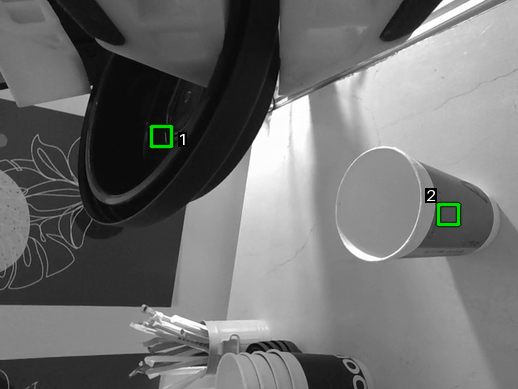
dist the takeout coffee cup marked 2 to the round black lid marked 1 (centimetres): 19.3
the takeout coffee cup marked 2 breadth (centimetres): 6.8
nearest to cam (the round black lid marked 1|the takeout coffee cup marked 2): round black lid
